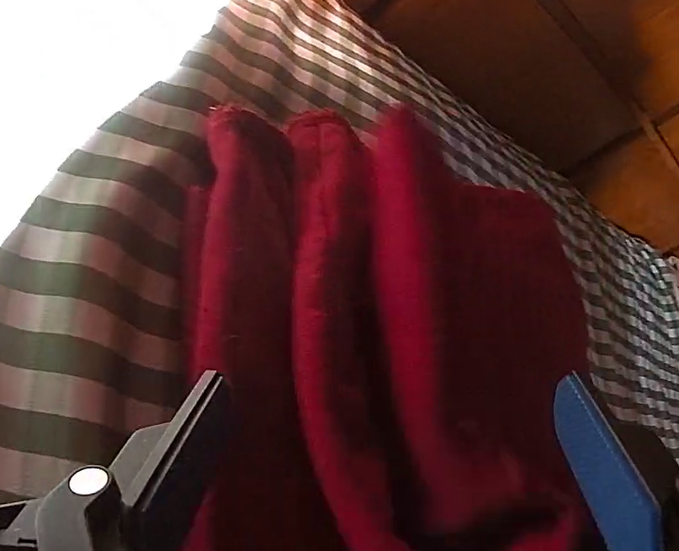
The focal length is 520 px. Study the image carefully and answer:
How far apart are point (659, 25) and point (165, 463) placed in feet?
2.317

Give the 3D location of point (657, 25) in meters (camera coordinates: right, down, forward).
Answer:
(0.406, -0.320, 0.508)

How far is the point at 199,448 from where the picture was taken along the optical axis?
9.5 cm

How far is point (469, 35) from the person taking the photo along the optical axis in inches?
22.22

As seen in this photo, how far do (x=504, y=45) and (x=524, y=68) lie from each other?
0.047 metres

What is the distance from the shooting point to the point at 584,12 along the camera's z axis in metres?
0.518

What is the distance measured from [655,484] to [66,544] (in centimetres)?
9.1

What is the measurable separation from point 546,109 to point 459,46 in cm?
16.4

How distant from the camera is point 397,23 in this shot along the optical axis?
0.559 meters

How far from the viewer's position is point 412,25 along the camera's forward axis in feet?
1.833

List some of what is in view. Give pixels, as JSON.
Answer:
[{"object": "red cloth", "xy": [392, 358]}]

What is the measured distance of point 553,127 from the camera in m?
0.670

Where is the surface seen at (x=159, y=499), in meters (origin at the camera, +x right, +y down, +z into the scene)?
(-0.031, 0.038, 0.078)

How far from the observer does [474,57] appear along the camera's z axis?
1.936ft

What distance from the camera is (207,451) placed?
9.8cm
